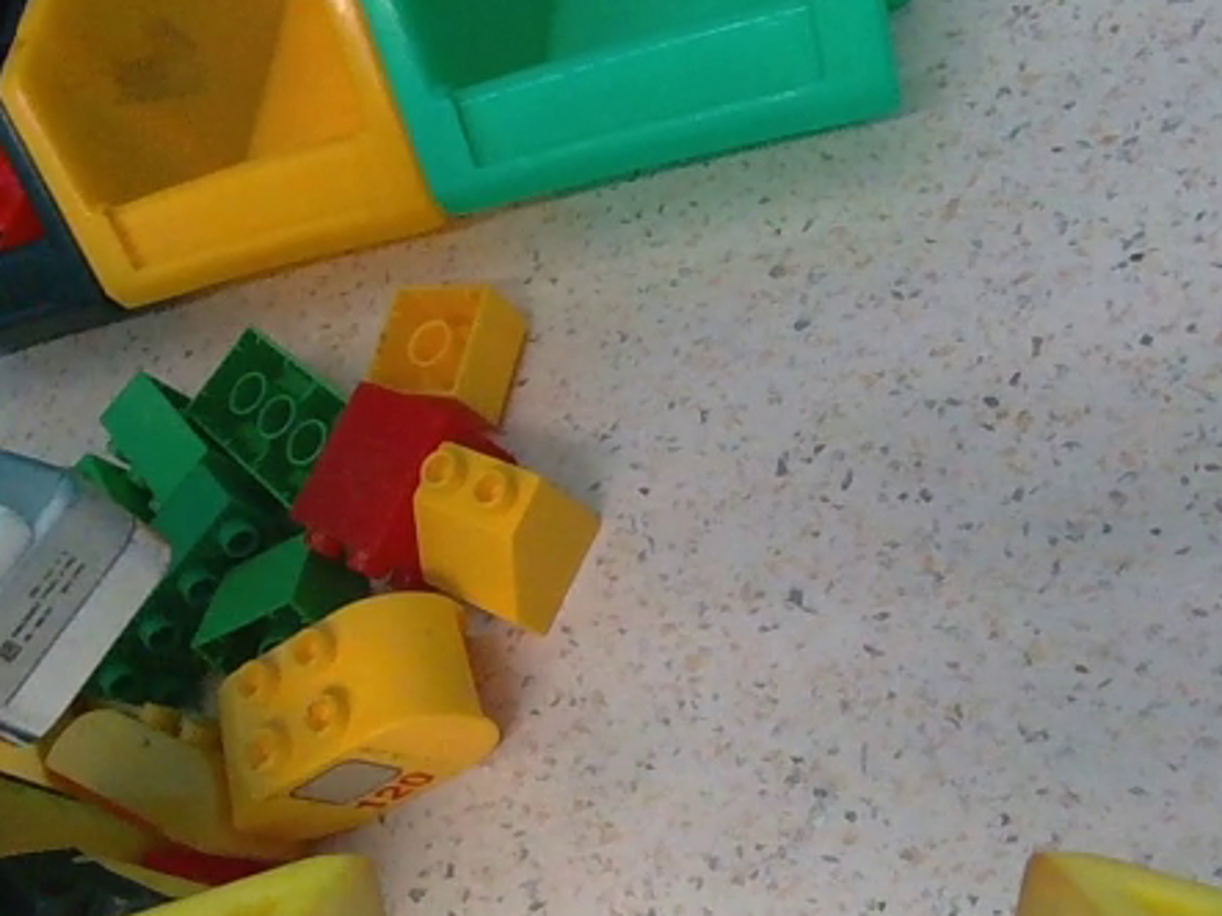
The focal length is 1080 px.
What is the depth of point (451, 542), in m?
0.25
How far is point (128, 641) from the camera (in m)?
0.28
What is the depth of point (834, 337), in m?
0.25
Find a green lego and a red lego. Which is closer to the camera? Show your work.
Green lego: at (266, 409), depth ≈ 29.5 cm
Red lego: at (357, 500), depth ≈ 25.6 cm
Depths: 25.6 < 29.5
Closer: red lego
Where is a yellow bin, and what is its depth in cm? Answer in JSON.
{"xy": [197, 100], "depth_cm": 35.4}
